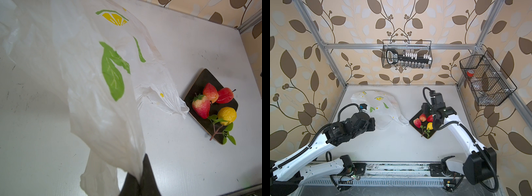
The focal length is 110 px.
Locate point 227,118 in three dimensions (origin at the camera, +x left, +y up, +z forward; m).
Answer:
(-0.326, -0.066, 0.339)

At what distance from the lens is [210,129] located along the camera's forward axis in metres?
0.353

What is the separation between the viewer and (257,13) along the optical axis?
52.0cm

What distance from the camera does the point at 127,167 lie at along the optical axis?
79 millimetres

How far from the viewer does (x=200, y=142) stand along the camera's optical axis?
0.351 meters

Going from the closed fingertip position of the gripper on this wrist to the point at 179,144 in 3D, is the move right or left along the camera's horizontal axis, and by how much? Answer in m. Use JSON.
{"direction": "right", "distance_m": 0.149}

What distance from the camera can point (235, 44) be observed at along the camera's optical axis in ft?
1.769

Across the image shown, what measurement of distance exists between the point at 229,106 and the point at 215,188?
0.281 metres

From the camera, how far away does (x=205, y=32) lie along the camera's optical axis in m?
0.511

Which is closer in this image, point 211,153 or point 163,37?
point 211,153

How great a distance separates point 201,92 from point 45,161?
1.636ft

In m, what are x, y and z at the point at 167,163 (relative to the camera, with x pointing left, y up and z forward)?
(-0.110, -0.181, 0.314)

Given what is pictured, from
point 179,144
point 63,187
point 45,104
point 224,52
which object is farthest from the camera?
point 224,52

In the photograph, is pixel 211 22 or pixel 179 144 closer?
pixel 179 144

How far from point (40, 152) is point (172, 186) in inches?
13.57

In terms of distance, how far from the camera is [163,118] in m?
0.349

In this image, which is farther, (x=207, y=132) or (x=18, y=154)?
(x=207, y=132)

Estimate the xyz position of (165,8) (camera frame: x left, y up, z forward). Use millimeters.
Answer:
(-161, 389, 493)

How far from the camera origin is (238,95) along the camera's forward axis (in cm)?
44.6

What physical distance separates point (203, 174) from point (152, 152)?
18.1 centimetres

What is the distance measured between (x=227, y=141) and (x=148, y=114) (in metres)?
0.323

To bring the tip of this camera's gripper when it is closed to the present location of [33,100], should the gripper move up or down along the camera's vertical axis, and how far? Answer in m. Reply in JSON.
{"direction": "up", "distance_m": 0.045}

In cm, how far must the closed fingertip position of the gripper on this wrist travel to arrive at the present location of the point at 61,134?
26.3

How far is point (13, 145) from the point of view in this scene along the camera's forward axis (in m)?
0.264

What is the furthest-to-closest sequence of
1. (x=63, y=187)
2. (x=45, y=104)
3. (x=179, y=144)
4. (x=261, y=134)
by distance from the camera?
(x=261, y=134) → (x=179, y=144) → (x=45, y=104) → (x=63, y=187)

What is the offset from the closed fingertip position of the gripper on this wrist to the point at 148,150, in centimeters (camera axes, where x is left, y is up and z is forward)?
(-4.3, -9.1, 21.9)

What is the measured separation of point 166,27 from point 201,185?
1.854ft
